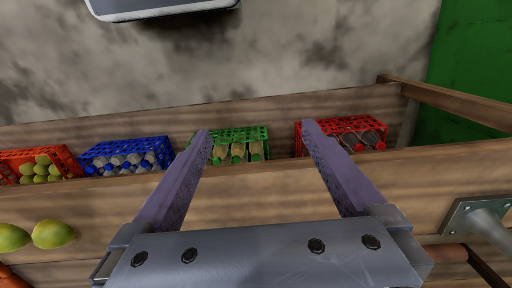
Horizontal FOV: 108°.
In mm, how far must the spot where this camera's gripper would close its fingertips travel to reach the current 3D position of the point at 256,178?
173

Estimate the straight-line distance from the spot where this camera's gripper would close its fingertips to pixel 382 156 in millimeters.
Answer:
271

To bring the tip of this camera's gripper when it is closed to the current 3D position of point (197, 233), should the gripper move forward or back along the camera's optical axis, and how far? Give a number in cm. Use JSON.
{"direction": "back", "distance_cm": 10.7}

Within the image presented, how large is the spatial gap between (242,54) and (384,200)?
1.007 metres

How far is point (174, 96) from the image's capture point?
1.054 metres

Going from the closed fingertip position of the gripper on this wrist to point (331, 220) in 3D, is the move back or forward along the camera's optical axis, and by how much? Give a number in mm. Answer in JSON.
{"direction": "back", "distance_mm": 108}

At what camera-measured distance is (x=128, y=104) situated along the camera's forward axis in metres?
1.075

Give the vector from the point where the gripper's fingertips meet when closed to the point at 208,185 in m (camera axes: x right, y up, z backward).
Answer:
(-0.084, -0.084, -0.165)

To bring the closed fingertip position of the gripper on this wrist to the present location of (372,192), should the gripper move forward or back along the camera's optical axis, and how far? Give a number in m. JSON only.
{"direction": "back", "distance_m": 0.087}

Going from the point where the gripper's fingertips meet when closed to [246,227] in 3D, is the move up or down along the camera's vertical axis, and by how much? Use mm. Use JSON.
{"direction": "down", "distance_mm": 37}

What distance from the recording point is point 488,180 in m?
0.332

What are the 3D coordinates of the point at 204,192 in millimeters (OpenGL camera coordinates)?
(-94, -88, -341)

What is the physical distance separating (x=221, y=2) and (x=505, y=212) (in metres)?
0.932

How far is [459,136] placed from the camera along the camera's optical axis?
2.888 ft

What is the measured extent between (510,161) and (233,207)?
0.480 meters

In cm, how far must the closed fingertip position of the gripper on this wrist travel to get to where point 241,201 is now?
22.1

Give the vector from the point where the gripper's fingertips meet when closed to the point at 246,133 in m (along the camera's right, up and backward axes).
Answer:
(-0.048, 0.043, -0.774)

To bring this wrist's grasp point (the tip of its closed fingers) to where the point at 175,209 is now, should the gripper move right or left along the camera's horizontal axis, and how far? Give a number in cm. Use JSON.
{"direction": "left", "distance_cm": 4.0}

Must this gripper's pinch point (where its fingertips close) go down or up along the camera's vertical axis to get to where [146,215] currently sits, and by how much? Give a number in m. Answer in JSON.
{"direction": "down", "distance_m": 0.042}

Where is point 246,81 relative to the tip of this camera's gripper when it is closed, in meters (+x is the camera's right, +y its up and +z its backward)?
(-0.052, 0.330, -0.850)
